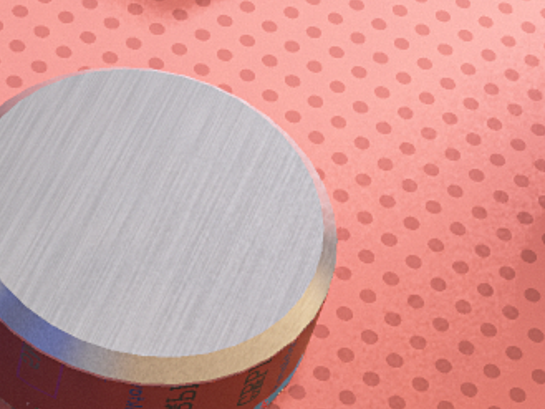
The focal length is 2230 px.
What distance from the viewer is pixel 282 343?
46.8cm

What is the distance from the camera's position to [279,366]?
0.475 m

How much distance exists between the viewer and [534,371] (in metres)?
0.517

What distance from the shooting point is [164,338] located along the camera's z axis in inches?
18.05
